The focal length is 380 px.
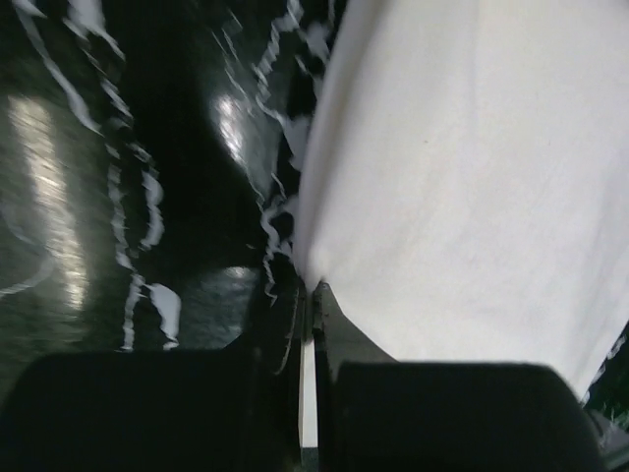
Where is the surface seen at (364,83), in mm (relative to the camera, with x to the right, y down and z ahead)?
(17, -55, 134)

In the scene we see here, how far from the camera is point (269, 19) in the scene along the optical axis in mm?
115

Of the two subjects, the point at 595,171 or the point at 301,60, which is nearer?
the point at 301,60

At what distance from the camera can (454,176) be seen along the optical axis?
0.167 m

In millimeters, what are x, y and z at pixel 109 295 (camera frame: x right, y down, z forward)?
(-73, 20, 135)

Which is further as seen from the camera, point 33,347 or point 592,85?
point 592,85

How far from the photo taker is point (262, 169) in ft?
0.445

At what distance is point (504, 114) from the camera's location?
16.4 centimetres

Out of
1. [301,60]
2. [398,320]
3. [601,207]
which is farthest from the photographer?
[601,207]

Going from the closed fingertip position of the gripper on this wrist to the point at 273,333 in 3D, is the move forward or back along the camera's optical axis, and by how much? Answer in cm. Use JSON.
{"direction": "back", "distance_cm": 6.0}

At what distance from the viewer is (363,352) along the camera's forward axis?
81 mm

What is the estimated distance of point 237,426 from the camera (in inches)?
1.38

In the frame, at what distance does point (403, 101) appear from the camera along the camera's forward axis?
5.58 inches

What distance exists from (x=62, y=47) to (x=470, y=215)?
16.7 cm

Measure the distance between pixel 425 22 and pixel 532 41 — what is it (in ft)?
0.175

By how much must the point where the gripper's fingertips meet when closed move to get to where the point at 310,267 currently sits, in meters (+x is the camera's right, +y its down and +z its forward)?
(-0.001, -0.008, 0.008)

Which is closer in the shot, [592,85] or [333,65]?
[333,65]

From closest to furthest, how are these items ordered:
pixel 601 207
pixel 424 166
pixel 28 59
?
pixel 28 59 < pixel 424 166 < pixel 601 207

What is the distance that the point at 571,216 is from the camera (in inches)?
8.38

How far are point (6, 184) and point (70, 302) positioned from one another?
4.4 cm

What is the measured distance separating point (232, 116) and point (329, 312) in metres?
0.069

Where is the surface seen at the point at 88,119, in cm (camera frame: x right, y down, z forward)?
(-6.5, -3.4, 10.8)

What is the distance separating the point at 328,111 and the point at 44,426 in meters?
0.123

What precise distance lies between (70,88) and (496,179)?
0.170 meters

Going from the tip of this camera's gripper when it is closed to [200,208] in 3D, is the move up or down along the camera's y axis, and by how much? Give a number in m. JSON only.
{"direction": "up", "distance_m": 0.030}

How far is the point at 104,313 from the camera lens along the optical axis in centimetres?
13.7

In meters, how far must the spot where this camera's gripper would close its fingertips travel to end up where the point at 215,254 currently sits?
0.039
